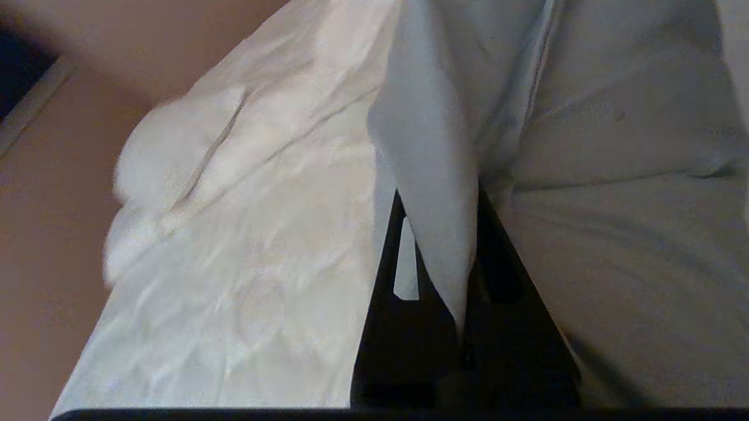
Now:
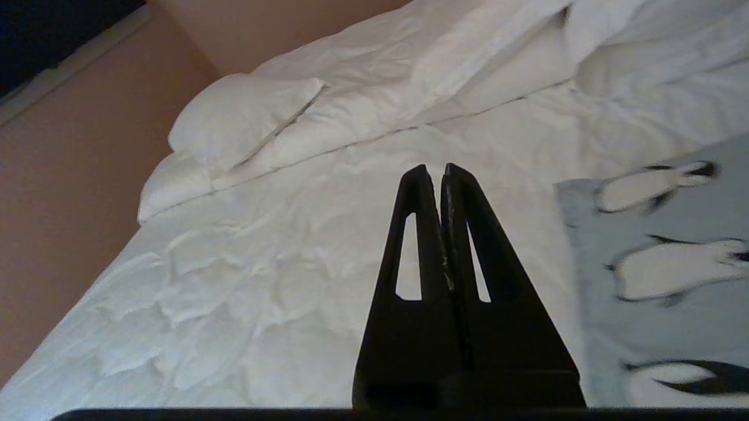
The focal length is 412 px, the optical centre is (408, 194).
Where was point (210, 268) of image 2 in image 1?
[178, 314]
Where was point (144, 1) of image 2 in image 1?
[54, 58]
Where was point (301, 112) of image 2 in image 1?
[231, 124]
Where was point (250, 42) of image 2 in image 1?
[181, 66]
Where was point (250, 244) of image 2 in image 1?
[210, 279]
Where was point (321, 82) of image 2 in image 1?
[243, 87]
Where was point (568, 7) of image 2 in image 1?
out of view
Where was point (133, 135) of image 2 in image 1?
[91, 194]
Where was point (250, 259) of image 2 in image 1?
[212, 295]
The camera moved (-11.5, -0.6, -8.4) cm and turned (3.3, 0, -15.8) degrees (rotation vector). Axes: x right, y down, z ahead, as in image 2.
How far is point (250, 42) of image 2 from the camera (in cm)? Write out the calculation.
Match in image 1: (181, 66)
Lens distortion: small
With the camera's turn undone = (181, 66) rotated by (-3.3, 0, 15.8) degrees = (225, 36)
Parallax in x = 225 - 250 = -25 px
Pixels from centre = 225 - 408 = -183 px
Depth = (focal length × move right - pixels from centre × move ahead) / parallax = (412 × (-11.5) - (-183) × (-8.4)) / (-25) = (-4738 - 1537.2) / (-25) = -6275.2 / (-25) = 251.0 cm
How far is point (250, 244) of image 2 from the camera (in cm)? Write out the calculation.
Match in image 1: (210, 279)
Lens distortion: small
With the camera's turn undone = (210, 279) rotated by (-3.3, 0, 15.8) degrees = (189, 246)
Parallax in x = 189 - 250 = -61 px
Pixels from centre = 189 - 408 = -219 px
Depth = (focal length × move right - pixels from centre × move ahead) / parallax = (412 × (-11.5) - (-219) × (-8.4)) / (-61) = (-4738 - 1839.6) / (-61) = -6577.6 / (-61) = 107.8 cm
